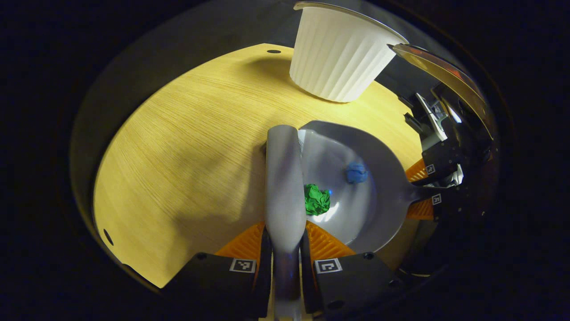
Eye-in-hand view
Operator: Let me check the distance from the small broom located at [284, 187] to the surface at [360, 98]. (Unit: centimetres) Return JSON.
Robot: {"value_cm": 40.8}
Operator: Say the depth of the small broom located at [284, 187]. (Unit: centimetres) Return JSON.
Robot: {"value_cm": 12.9}
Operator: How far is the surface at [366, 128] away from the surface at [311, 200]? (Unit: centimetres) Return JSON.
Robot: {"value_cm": 24.9}
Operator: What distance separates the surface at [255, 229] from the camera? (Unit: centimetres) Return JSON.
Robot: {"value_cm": 11.6}
